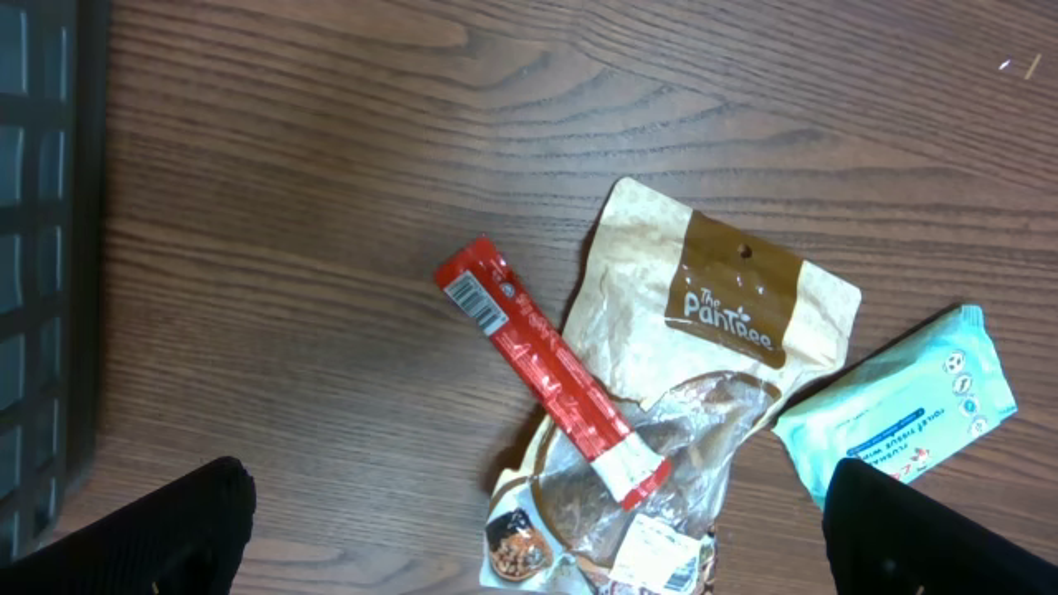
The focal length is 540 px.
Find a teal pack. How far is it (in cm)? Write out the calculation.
Location: (923, 397)
Edge pixels: (801, 476), (996, 352)
Size in pixels = √((996 - 801)² + (476 - 352)²) = 231 px
Real size ≈ 12.8 cm
Depth = focal length · real size / size in pixels = 540 · 12.8 / 231 = 29.9 cm
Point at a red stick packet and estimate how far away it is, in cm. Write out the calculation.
Location: (475, 278)
Edge pixels: (456, 254), (652, 490)
Size in pixels = √((652 - 456)² + (490 - 254)²) = 307 px
Real size ≈ 15.6 cm
Depth = focal length · real size / size in pixels = 540 · 15.6 / 307 = 27.4 cm
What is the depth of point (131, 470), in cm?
27.3
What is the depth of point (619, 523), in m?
0.28
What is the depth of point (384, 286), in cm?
26.6
